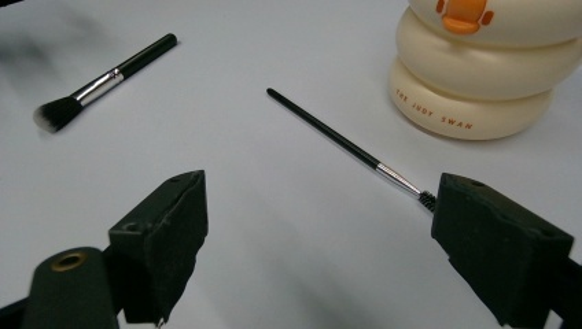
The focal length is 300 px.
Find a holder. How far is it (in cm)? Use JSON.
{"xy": [474, 76], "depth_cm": 15.6}
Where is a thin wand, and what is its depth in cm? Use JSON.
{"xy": [343, 143], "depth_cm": 20.1}
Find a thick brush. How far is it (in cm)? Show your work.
Position in the image: (103, 84)
Opposite edges: (37, 125), (172, 48)
Span in pixels = √((172 - 37)² + (125 - 48)²) = 155 px
Real span ≈ 14.1 cm
Distance from the camera = focal length × real span / span in pixels = 300 × 14.1 / 155 = 27.3 cm
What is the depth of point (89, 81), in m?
0.29
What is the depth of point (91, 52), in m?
0.33
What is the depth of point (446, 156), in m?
0.19
